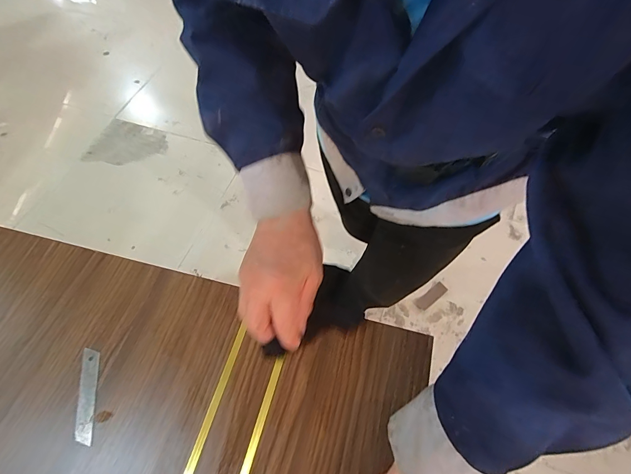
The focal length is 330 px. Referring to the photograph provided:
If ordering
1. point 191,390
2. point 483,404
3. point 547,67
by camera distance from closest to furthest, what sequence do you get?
point 547,67
point 483,404
point 191,390

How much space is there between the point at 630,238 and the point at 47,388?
49.4 cm

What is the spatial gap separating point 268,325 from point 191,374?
10.3 cm

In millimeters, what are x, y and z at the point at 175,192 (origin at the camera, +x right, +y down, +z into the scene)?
(-635, -203, 1504)

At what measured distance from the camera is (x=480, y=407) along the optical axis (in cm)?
21.5

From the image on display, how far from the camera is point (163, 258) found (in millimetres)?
1335

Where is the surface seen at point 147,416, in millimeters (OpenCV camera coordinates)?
(-167, 178, 331)

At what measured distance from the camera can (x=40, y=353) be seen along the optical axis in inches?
14.44

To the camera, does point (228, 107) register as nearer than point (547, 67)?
No

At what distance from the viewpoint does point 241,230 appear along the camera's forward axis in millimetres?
1355

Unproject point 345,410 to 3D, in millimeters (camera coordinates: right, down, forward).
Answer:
(29, 169, 324)

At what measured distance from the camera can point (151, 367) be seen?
35.4 centimetres

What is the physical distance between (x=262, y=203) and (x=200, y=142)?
1.467 m

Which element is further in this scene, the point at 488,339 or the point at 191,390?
the point at 191,390

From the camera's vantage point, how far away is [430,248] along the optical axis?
66.5 centimetres

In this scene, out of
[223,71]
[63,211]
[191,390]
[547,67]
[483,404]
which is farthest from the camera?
[63,211]

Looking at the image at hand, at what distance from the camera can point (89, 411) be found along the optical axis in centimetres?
33.5

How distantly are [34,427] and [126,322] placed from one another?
0.122 meters

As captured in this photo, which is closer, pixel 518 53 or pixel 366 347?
pixel 518 53

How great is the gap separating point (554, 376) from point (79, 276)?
48.1cm

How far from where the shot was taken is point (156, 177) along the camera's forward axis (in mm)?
1529

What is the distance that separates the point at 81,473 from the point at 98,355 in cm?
10.7

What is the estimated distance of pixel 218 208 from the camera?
4.740 ft
